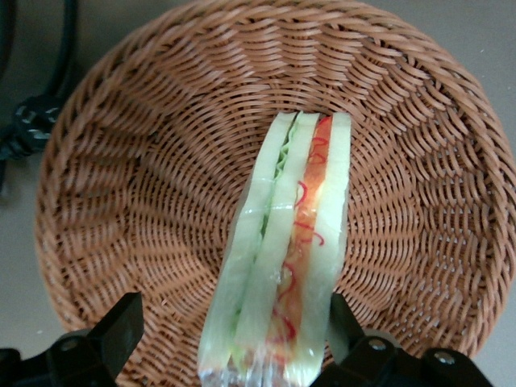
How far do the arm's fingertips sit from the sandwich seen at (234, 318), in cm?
The distance from the fingertips to the sandwich seen at (234, 318) is 2.7cm.
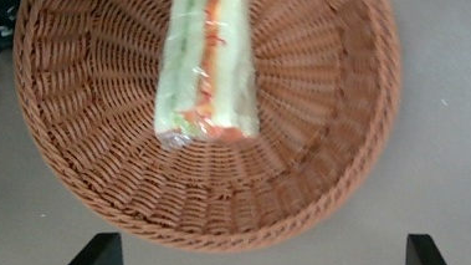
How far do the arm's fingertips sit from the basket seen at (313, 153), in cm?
The distance from the fingertips to the basket seen at (313, 153) is 25.3cm.
